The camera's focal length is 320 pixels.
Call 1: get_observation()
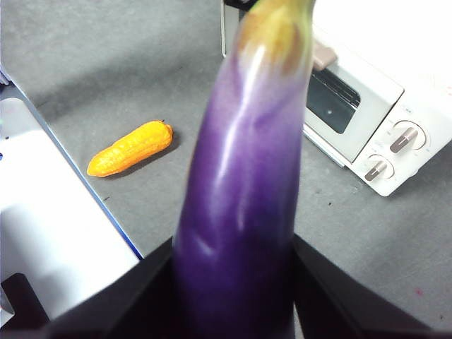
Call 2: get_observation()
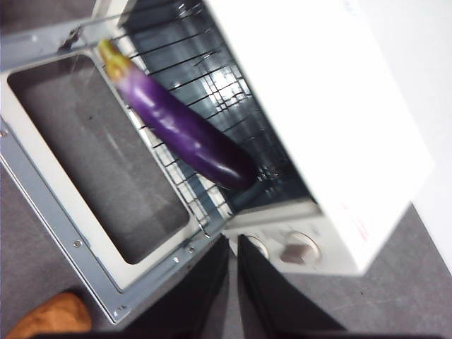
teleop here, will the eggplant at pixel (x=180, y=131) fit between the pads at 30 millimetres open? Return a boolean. false
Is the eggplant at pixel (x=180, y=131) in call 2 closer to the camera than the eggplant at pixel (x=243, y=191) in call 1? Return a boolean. false
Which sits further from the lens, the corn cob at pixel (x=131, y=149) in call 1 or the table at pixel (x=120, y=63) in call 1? the table
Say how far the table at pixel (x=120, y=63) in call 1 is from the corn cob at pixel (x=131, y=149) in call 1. 215 millimetres
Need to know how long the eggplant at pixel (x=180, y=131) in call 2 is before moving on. 182 millimetres
